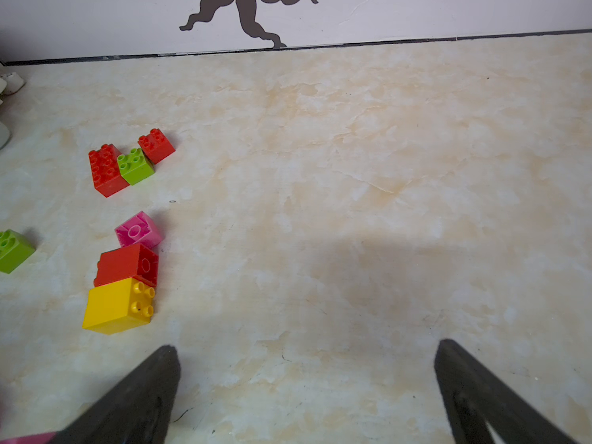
The estimated depth of the surface at (79, 247) from the camera is 31 centimeters.
From where the picture was taken, the surface at (41, 220) is about 34 centimeters away.
As far as I can tell, the surface at (491, 223) is 25 centimeters from the camera.
The surface at (301, 152) lies at roughly 33 centimeters from the camera.
Measured from the camera, the surface at (202, 199) is 32 centimeters away.
The estimated distance from the surface at (41, 220) to the surface at (377, 151) is 42 centimeters.
The surface at (377, 151) sits 31 centimeters from the camera.
